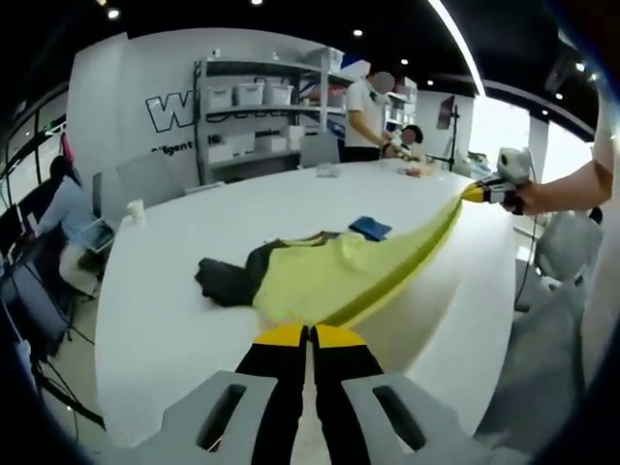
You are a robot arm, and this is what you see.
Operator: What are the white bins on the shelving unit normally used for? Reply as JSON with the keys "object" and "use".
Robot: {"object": "white bins", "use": "storing and organising items"}
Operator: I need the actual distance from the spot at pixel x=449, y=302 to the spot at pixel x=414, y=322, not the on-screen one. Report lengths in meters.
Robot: 0.103
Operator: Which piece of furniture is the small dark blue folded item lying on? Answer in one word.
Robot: Table
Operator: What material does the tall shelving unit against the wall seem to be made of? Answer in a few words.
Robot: Grey metal
